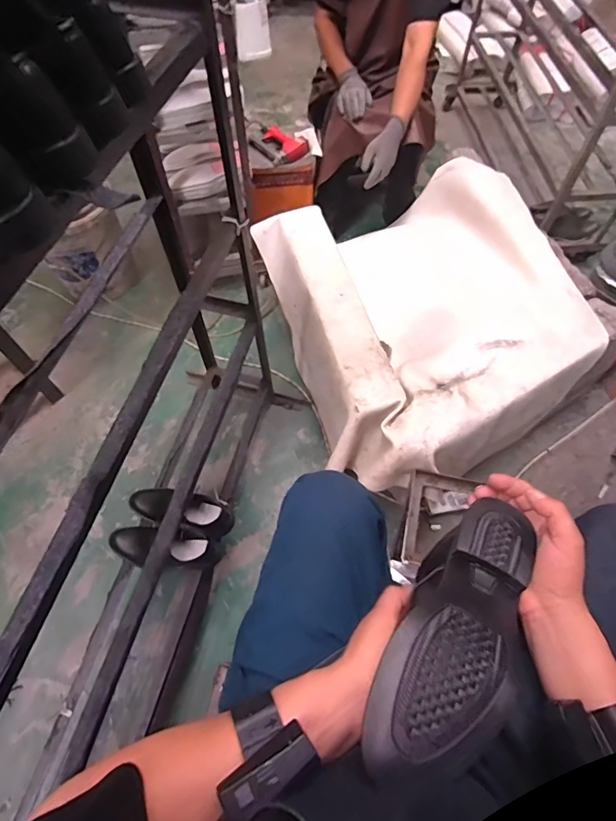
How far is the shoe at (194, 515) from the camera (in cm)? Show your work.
Opposite edges: (129, 498), (234, 524)
Actual size across the view ≈ 27.3 cm
Size in the image = √((234 - 129)² + (524 - 498)²) = 108 px
Focal length ≈ 450 px
Depth = focal length × actual size / size in the image = 450 × 27.3 / 108 = 113.8 cm
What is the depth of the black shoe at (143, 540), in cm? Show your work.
Opposite edges: (108, 545), (219, 547)
Actual size across the view ≈ 26.8 cm
Size in the image = √((219 - 108)² + (547 - 545)²) = 111 px
Depth = focal length × actual size / size in the image = 450 × 26.8 / 111 = 108.6 cm
